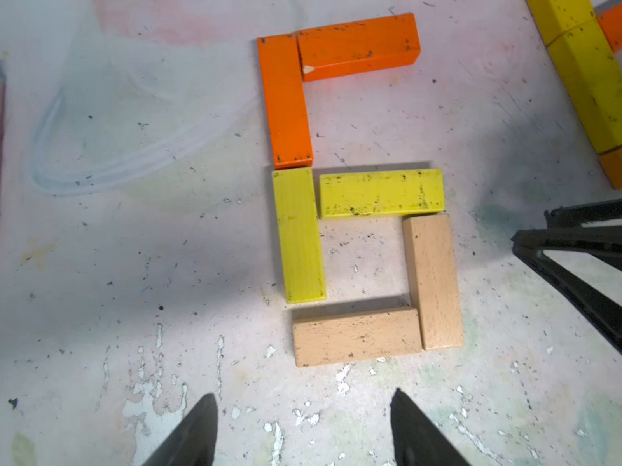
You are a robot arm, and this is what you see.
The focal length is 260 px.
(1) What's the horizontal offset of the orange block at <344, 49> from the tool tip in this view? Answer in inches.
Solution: 1.1 to the right
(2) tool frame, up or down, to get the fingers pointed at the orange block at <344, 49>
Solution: up
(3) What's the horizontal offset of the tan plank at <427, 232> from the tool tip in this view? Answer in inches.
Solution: 3.5 to the right
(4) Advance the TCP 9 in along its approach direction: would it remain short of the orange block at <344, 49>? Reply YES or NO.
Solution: NO
